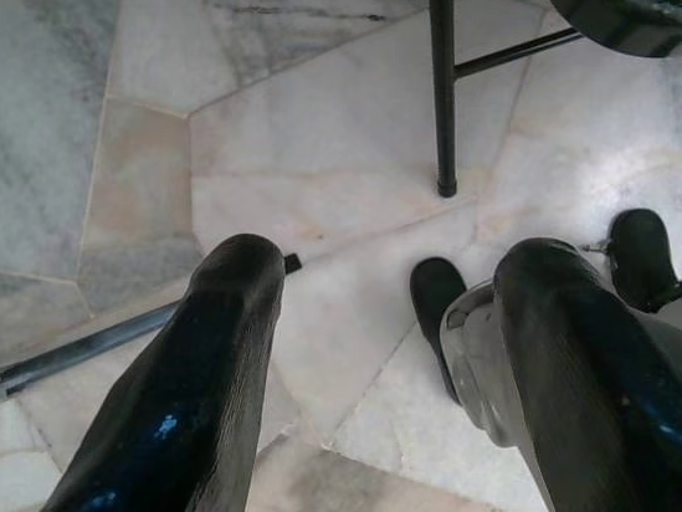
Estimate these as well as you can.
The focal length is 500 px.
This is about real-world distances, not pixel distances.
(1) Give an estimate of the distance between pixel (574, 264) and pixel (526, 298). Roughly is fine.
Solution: Pixel (526, 298) lies at a distance from pixel (574, 264) of about 10 millimetres.
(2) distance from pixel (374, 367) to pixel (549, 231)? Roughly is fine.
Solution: distance from pixel (374, 367) to pixel (549, 231) is roughly 258 millimetres
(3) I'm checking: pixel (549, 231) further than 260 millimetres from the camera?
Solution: Yes
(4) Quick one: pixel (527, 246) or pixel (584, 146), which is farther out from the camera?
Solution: Out of pixel (584, 146) and pixel (527, 246), the one further from the camera is pixel (584, 146).
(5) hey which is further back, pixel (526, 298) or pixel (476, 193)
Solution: Between pixel (526, 298) and pixel (476, 193), the one lying at greater depth is pixel (476, 193).
